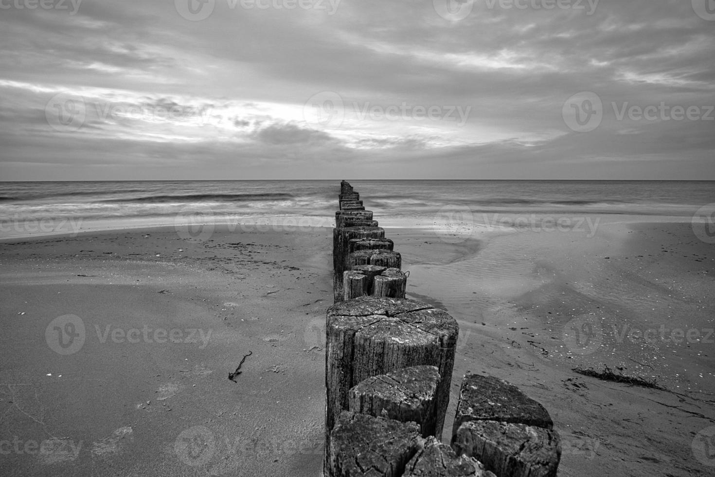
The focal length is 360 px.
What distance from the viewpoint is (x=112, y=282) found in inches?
236

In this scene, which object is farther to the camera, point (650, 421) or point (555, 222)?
point (555, 222)

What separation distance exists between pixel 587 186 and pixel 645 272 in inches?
3052

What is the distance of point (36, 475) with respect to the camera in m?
2.34

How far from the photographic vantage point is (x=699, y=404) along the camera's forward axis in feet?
11.3

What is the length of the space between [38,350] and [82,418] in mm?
1493

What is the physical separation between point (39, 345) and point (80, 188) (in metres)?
60.5

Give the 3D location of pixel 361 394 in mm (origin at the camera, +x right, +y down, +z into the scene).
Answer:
(12, 503, 1171)

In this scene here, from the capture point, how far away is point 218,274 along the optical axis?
22.1 ft

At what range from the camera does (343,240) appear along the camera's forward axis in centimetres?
417

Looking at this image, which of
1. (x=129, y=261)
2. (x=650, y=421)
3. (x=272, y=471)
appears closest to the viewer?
(x=272, y=471)

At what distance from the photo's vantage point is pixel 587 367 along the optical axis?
404cm

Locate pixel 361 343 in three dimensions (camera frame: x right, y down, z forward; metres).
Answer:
(0.02, 0.47, 1.64)

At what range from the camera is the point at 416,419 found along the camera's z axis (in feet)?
3.72

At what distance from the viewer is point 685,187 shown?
65812mm

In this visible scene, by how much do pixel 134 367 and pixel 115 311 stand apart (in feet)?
5.26

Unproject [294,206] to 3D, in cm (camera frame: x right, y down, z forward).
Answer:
(-489, -249, 2805)

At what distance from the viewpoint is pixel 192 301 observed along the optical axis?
5305 millimetres

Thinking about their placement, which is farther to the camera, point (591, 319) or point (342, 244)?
point (591, 319)

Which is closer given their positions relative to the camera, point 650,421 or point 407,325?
point 407,325

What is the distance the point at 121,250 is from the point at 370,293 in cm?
869

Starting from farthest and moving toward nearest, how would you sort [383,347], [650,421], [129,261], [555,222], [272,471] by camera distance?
[555,222] > [129,261] > [650,421] > [272,471] > [383,347]

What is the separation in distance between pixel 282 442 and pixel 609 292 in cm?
634
